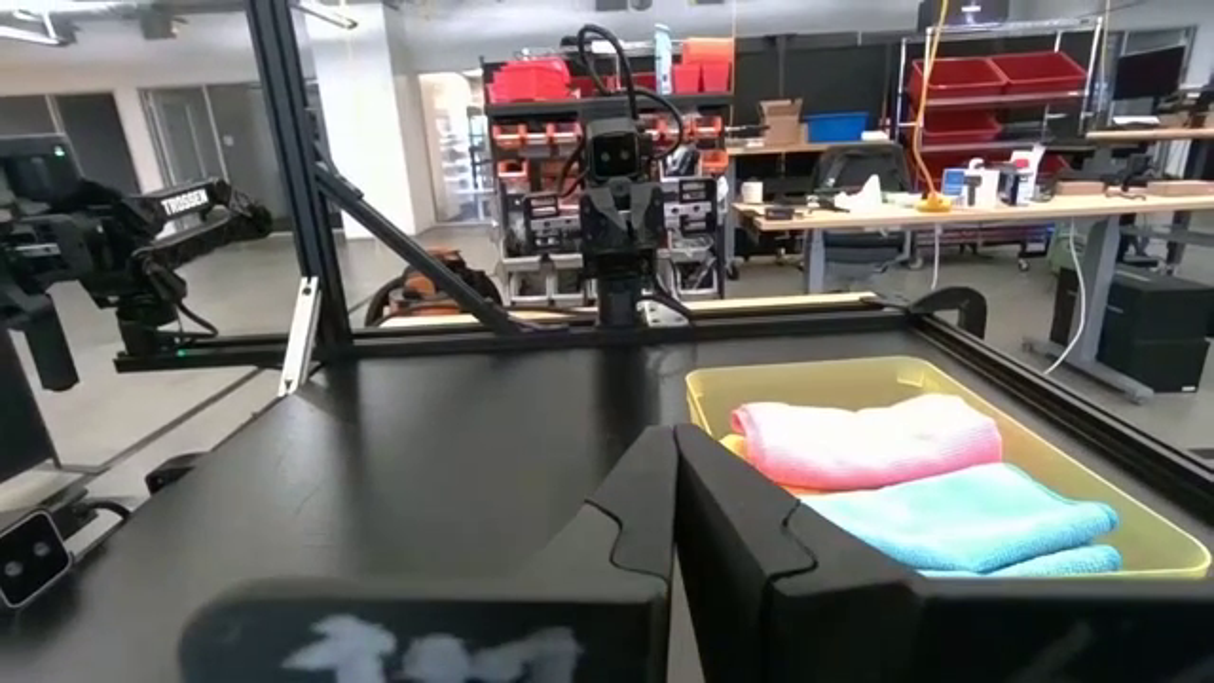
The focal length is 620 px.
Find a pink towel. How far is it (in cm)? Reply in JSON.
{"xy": [827, 448], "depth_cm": 37.5}
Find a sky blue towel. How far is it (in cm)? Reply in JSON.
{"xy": [972, 520], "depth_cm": 30.3}
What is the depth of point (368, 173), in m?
4.238
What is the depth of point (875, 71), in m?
3.586
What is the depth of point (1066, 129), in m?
3.529
